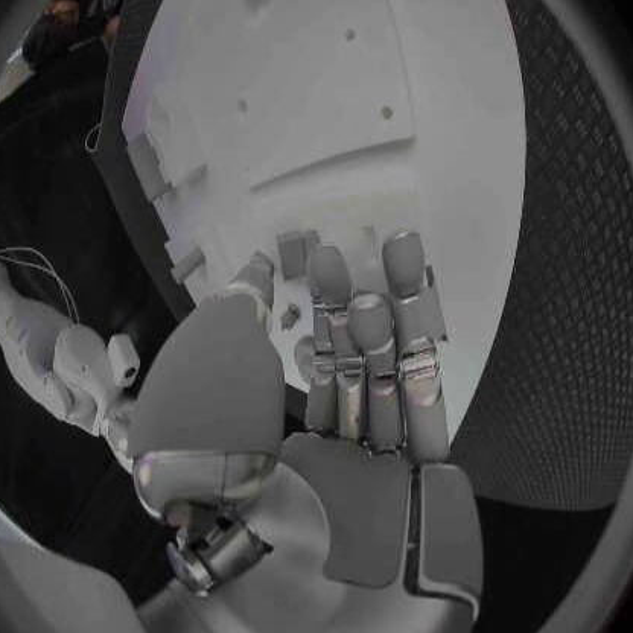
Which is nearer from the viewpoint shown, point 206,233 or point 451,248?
point 451,248

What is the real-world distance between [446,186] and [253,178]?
11.5cm

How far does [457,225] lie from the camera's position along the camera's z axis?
0.085 meters

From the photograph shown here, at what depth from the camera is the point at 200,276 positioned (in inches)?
9.76

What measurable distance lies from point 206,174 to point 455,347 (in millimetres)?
224

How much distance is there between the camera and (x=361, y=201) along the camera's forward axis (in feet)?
0.340

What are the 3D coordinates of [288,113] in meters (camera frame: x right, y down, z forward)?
(-0.013, -0.085, 0.088)

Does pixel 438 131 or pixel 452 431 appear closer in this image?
pixel 438 131

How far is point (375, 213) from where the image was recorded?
10.3 centimetres

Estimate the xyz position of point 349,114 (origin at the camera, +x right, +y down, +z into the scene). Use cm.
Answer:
(1.6, -7.3, 7.6)

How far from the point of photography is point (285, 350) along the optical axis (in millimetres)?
262

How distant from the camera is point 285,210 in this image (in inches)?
5.26

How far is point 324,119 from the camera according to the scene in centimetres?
8.2

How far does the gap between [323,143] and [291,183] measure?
36 millimetres

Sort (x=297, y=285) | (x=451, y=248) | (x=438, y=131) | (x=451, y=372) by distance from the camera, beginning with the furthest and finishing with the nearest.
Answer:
1. (x=297, y=285)
2. (x=451, y=372)
3. (x=451, y=248)
4. (x=438, y=131)

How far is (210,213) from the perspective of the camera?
0.587 ft

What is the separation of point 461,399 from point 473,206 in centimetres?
12.0

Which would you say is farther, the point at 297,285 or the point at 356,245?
the point at 297,285

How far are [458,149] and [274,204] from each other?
0.114 m

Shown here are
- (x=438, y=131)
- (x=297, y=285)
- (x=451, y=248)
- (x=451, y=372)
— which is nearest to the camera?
(x=438, y=131)

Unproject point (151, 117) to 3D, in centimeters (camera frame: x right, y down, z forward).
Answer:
(-14.9, -15.0, 11.8)

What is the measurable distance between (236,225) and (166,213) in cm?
16.2

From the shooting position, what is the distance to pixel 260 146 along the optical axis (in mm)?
107
